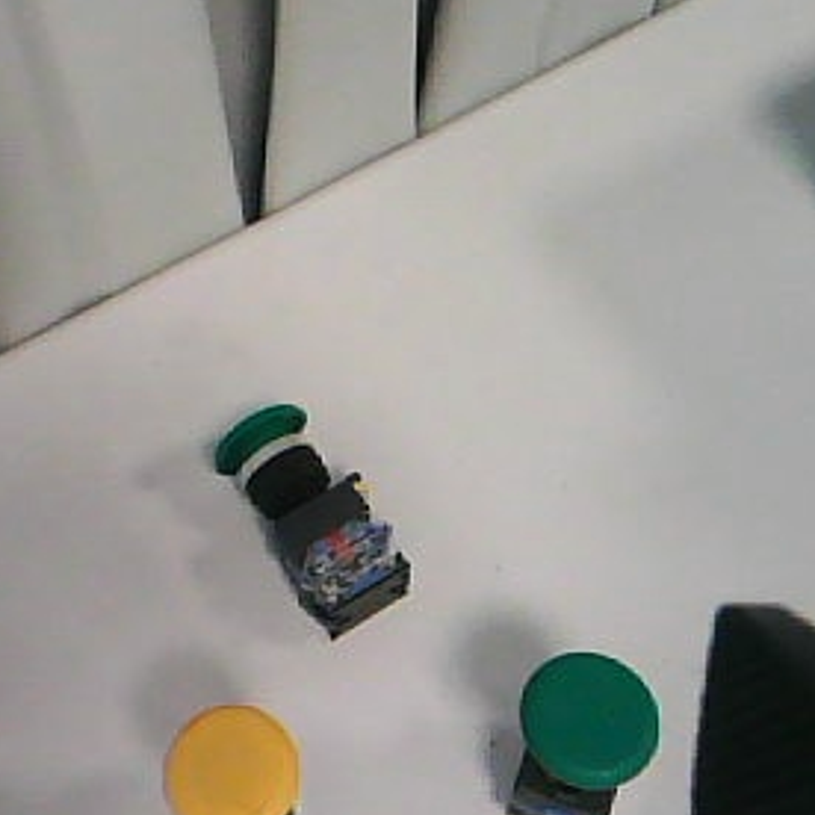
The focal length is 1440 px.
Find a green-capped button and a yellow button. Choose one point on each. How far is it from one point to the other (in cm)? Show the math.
Green-capped button: at (592, 724), depth ≈ 40.9 cm
Yellow button: at (231, 769), depth ≈ 40.7 cm
Gap in the image plane ≈ 10.2 cm
Depth gap = 40.9 - 40.7 = 0.2 cm
Distance = √(gap in the image plane² + depth gap²) = √(10.2² + 0.2²) = 10.2 cm
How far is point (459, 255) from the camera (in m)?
0.59
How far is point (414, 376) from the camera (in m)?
0.56
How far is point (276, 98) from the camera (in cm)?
54.1
